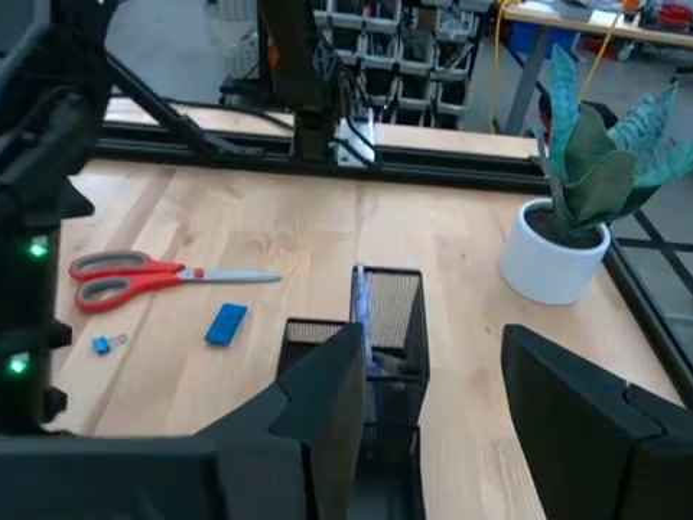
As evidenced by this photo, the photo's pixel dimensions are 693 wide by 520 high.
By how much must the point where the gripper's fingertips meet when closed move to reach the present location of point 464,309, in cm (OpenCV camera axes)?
(9.9, 3.1, 35.3)

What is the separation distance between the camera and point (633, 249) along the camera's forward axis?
1.968 meters

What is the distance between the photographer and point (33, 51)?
201 mm

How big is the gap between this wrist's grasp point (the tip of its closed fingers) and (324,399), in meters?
0.046

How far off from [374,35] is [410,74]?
22.9 centimetres

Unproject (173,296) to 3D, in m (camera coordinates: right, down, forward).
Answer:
(-0.161, 0.035, 0.451)

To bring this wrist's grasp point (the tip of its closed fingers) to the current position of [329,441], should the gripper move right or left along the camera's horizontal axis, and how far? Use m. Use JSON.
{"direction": "left", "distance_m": 0.022}

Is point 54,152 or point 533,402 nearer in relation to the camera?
point 533,402

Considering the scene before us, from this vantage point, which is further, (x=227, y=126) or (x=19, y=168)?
(x=227, y=126)

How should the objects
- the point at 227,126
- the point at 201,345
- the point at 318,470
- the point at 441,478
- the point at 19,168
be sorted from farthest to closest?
1. the point at 227,126
2. the point at 201,345
3. the point at 441,478
4. the point at 19,168
5. the point at 318,470

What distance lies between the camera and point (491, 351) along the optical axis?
1.384 feet

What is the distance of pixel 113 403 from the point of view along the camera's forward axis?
0.364 m

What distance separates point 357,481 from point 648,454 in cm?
30.7

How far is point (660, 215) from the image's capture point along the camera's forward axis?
221.4cm

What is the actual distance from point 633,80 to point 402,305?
4215 mm

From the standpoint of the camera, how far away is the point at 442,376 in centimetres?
39.9

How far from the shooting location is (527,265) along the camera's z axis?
0.461 metres

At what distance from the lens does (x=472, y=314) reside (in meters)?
0.456

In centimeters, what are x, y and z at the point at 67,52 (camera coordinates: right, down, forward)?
(-12.3, -9.2, 21.6)

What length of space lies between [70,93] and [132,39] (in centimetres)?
362.7

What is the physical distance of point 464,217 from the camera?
584 mm

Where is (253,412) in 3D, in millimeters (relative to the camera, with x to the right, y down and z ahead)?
(-13, 21, 65)

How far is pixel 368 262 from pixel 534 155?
37.6 centimetres

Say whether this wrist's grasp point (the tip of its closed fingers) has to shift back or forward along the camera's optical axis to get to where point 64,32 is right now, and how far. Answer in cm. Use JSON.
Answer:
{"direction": "forward", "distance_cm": 10.7}

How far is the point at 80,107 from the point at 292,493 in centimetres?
22.2

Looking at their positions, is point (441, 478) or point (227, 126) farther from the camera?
point (227, 126)

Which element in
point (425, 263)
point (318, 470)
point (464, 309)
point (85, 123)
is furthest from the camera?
point (425, 263)
